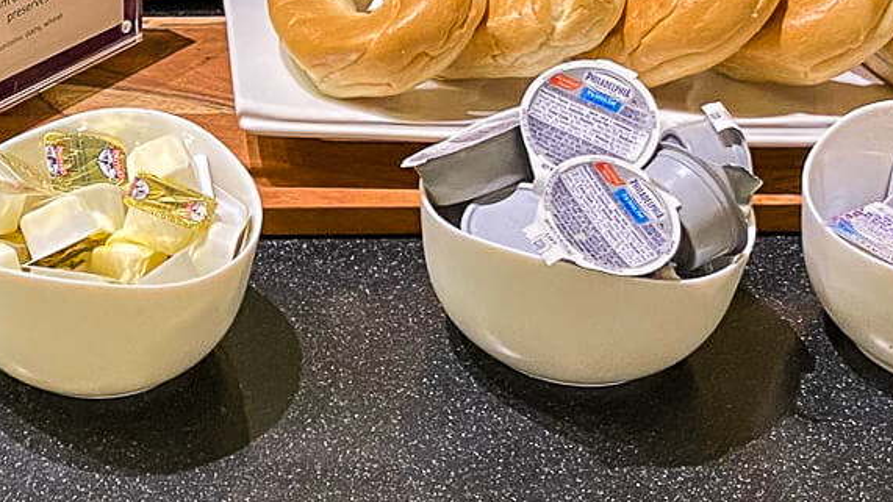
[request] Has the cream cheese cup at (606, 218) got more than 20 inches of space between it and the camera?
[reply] Yep
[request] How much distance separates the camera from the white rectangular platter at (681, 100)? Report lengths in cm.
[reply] The depth is 125.9 centimetres.
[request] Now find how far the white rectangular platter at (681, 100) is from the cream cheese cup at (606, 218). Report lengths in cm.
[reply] That's roughly 20.3 centimetres.
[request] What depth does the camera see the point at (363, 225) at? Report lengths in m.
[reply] Somewhere near 1.221 metres.
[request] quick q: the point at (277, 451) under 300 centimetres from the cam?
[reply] Yep
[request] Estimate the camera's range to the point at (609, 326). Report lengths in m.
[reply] Its depth is about 1.080 metres.
